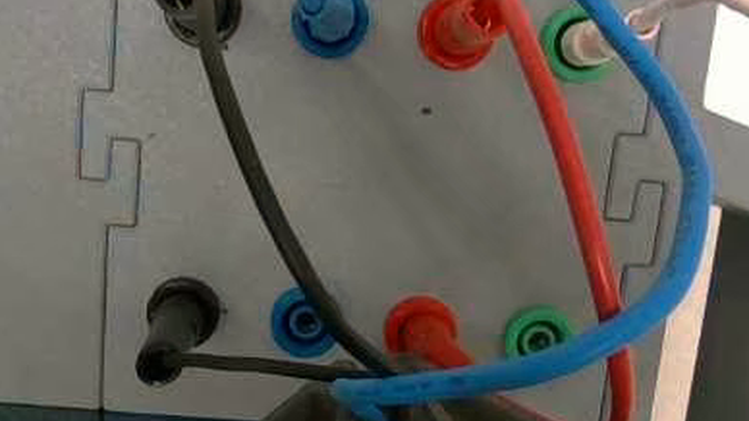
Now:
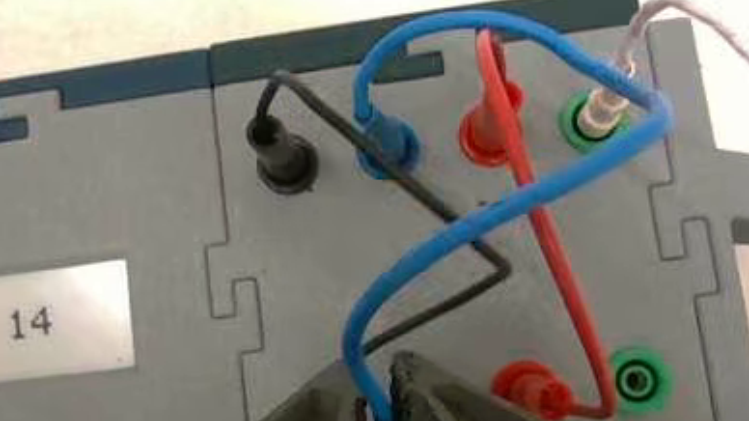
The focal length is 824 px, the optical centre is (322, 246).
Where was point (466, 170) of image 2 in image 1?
[417, 64]
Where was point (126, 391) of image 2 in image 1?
out of view
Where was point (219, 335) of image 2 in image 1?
[84, 198]
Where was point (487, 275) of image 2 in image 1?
[409, 198]
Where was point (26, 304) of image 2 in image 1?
out of view
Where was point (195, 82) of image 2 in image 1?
out of view
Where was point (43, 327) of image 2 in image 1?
out of view
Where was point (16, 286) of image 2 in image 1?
out of view
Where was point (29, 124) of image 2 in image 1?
out of view
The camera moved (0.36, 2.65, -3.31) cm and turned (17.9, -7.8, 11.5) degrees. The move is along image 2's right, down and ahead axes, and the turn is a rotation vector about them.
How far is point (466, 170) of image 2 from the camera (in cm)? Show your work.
In image 1: (417, 64)
Lens distortion: small
Without the rotation = (417, 64) rotated by (-17.9, 7.8, -11.5) degrees = (517, 295)
Disparity in y = 295 - 170 = 125 px
Pixels from centre = 295 - 246 = 49 px
Depth = (focal length * move down - pixels from centre * move ahead) / disparity = (824 * 2.65 - 49 * (-3.31)) / 125 = (2183.6 - (-162.19)) / 125 = 2345.79 / 125 = 18.8 cm
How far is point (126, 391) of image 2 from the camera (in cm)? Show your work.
In image 1: out of view, so can't triangulate
Depth ~ 18.7 cm
